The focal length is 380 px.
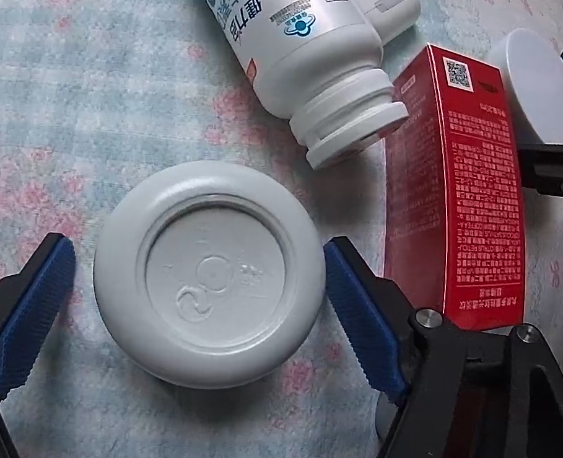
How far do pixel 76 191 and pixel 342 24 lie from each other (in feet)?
0.335

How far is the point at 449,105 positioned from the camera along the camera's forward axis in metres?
0.123

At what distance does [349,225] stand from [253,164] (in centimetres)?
4.3

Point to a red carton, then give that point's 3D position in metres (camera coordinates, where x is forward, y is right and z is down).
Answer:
[456, 189], at (0.118, 0.059, -0.010)

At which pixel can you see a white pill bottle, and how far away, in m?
(286, 22), 0.104 m

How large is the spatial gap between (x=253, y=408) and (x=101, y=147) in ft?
0.343

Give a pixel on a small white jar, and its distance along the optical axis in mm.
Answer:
[209, 276], 83 mm

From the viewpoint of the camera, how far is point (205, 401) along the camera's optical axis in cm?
11.7

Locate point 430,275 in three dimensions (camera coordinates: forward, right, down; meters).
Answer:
(0.120, 0.049, 0.017)

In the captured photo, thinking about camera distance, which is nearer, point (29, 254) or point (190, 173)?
point (190, 173)

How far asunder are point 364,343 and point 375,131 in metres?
0.060

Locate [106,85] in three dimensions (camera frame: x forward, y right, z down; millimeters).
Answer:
(120, -63, -51)

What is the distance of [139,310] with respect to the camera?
0.076 meters

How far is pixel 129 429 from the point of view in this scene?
0.354ft

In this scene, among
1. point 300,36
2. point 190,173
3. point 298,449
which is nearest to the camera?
point 190,173

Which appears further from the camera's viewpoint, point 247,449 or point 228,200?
point 247,449

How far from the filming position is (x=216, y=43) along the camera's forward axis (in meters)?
0.136

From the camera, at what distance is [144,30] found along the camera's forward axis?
12.7 cm

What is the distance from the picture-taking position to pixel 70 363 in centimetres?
10.6

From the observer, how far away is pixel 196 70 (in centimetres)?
13.2
